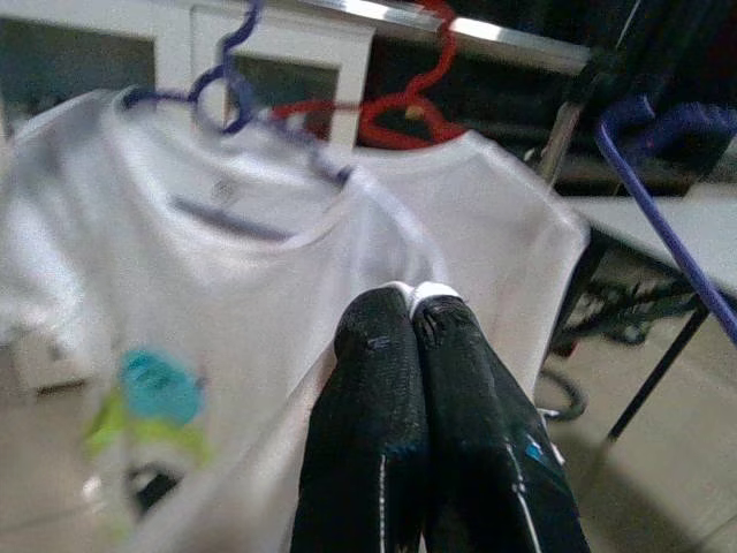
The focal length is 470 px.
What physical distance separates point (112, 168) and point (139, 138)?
30 mm

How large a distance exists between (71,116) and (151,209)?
7.7cm

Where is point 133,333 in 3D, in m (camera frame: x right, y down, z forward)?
(-0.206, 0.050, 0.396)

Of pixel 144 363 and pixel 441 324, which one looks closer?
pixel 441 324

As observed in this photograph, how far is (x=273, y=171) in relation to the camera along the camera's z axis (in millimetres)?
321

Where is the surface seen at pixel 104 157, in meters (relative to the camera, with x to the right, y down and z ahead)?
(-0.191, -0.083, 0.327)

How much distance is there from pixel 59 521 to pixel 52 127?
2.716ft

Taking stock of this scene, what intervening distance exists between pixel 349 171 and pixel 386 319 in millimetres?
240

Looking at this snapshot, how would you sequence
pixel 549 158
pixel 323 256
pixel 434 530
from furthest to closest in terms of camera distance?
1. pixel 549 158
2. pixel 323 256
3. pixel 434 530

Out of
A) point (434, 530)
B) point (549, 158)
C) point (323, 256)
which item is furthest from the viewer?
point (549, 158)

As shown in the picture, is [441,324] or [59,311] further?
[59,311]

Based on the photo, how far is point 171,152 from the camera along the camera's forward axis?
32.6 cm

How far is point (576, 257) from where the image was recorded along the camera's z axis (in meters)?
0.394

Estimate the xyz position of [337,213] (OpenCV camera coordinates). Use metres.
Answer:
(-0.024, -0.041, 0.310)

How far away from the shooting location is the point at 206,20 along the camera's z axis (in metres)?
0.809

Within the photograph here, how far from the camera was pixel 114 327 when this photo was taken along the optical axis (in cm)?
39.7

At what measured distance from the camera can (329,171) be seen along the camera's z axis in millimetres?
314

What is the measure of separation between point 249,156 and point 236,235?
56 mm

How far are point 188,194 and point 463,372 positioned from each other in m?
0.307

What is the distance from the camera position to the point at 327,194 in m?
0.320

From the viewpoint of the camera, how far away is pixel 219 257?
33.6 centimetres

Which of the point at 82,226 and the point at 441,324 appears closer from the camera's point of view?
the point at 441,324

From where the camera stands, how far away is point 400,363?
68 millimetres
